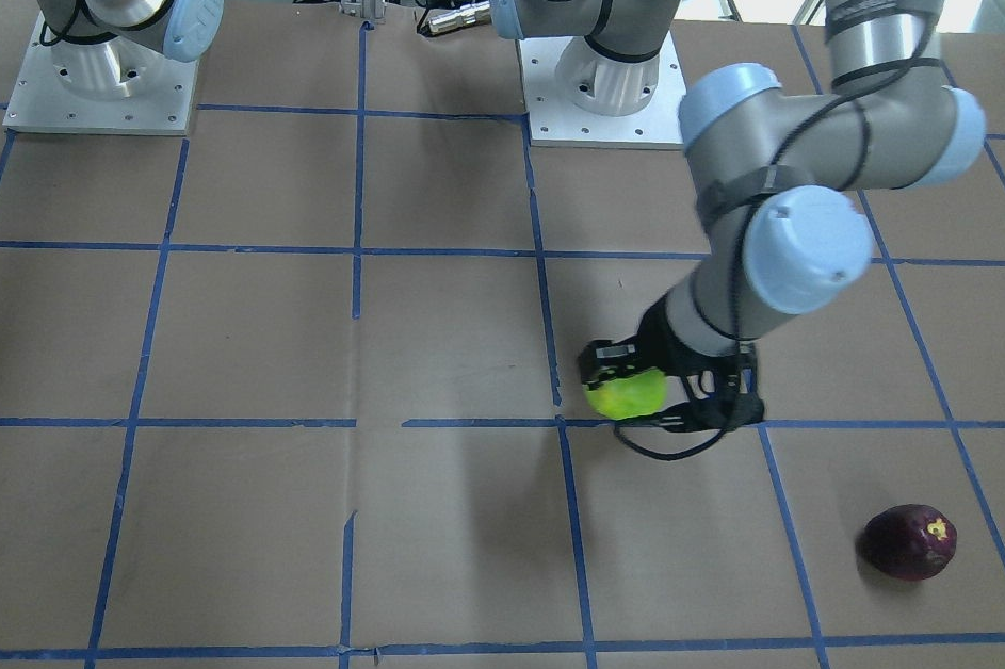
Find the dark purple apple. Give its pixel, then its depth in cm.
(907, 541), 74.6 cm
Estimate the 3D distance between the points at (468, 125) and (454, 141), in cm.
3.5
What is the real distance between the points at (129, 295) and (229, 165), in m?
0.235
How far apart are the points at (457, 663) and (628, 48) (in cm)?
79.7
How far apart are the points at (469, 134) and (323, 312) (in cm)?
36.1
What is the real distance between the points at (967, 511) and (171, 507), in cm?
88.1
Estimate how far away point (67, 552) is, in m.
0.769
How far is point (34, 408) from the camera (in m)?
0.842
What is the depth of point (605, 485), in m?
0.830
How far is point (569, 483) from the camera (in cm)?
83.0
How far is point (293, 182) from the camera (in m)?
1.028
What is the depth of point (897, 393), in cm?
90.5
